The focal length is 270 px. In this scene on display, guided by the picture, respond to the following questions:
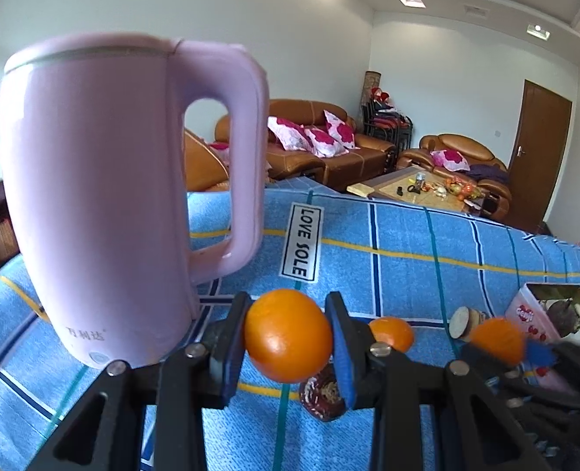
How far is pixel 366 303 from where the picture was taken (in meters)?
0.234

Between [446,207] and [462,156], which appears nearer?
[446,207]

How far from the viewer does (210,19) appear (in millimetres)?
1650

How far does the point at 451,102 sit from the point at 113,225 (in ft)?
14.605

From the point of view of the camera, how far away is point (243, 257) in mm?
194

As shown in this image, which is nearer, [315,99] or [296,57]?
[296,57]

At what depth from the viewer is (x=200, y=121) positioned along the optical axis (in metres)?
2.098

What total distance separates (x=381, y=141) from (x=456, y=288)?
11.090ft

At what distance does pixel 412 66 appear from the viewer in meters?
3.292

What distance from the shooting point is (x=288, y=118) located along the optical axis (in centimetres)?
244.6

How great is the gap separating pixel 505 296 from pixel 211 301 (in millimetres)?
350

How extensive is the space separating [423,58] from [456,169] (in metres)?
2.034

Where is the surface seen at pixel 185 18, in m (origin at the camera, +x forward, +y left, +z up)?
(1.494, 0.835, 1.751)

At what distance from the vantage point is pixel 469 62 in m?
2.714

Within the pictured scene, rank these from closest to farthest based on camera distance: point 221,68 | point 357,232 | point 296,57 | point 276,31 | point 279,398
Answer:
1. point 221,68
2. point 279,398
3. point 357,232
4. point 276,31
5. point 296,57

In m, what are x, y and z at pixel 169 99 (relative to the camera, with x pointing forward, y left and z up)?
(0.119, 0.065, 0.073)

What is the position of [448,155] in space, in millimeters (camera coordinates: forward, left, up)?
(2879, -2032, 1021)

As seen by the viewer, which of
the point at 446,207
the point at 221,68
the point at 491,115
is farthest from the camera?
the point at 491,115

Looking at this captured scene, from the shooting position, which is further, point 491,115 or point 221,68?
point 491,115

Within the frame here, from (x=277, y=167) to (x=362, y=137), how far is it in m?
1.926

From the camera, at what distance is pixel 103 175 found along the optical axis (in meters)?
0.102

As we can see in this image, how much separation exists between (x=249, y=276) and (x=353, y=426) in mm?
160

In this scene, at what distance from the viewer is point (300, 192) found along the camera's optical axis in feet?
1.092
